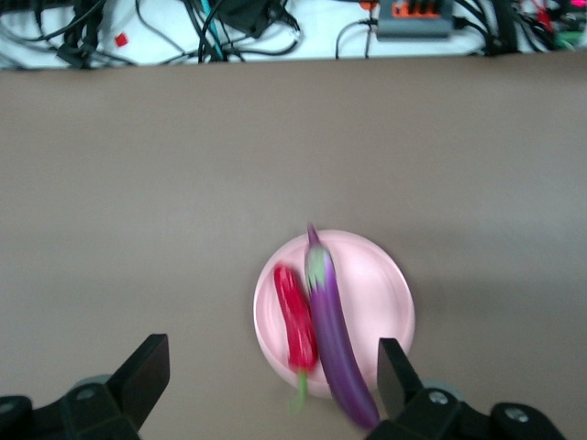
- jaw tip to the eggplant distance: 10 inches
